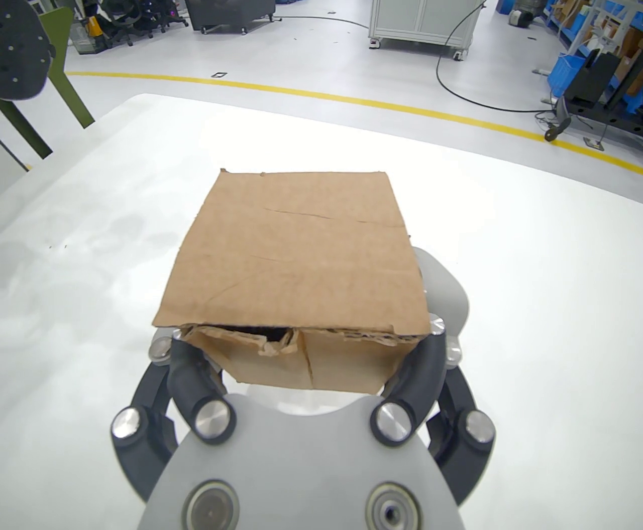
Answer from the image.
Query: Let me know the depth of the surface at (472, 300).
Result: 22.6 cm
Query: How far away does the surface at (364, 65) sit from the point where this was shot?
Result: 222.6 cm
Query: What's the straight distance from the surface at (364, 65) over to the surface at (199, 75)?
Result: 157.7 cm
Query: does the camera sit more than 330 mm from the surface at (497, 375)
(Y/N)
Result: N
